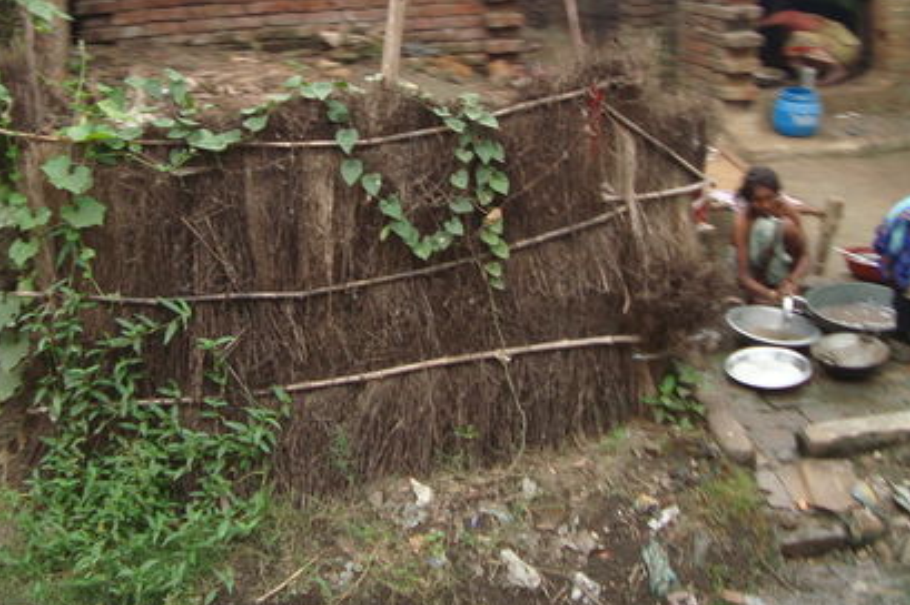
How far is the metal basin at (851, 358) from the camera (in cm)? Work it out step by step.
Opposite edges: (810, 353), (891, 353)
True size ≈ 36.4 cm
Size in pixels = 891 − 810 = 81 px
Focal length ≈ 980 px
Distance = focal length × true size / size in pixels = 980 × 36.4 / 81 = 440.4 cm
